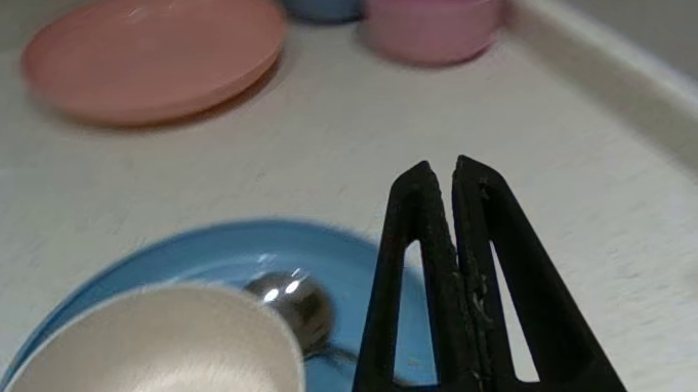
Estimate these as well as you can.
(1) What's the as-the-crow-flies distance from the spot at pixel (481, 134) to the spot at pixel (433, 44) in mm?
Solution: The distance is about 100mm.
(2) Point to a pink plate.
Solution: (156, 51)
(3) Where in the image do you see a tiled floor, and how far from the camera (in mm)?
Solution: I don't see any tiled floor in this image.
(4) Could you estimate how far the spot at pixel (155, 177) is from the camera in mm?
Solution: Estimated at 468mm.
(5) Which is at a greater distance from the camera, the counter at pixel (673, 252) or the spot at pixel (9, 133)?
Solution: The spot at pixel (9, 133), by depth.
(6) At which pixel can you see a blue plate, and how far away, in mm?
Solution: (213, 252), 375mm
